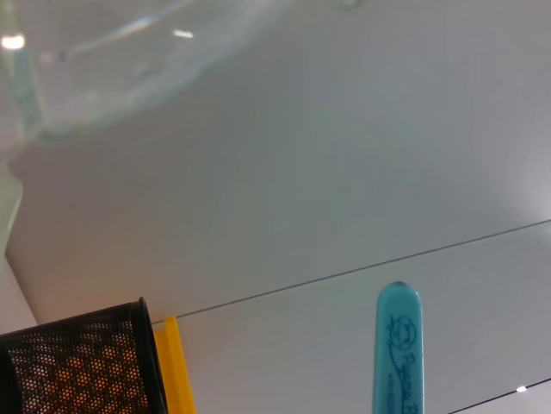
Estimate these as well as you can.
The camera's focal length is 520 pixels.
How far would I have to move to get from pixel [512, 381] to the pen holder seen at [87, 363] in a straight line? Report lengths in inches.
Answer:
Roughly 30.9 inches
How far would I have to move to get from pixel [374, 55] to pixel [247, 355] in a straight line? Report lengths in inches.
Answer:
Roughly 14.8 inches
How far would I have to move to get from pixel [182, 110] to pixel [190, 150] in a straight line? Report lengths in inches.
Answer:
Roughly 1.5 inches
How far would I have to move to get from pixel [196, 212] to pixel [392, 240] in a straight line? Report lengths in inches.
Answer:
Roughly 9.0 inches
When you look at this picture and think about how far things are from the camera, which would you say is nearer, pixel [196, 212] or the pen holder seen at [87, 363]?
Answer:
The pen holder seen at [87, 363]
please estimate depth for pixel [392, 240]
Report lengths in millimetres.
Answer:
Roughly 583 millimetres
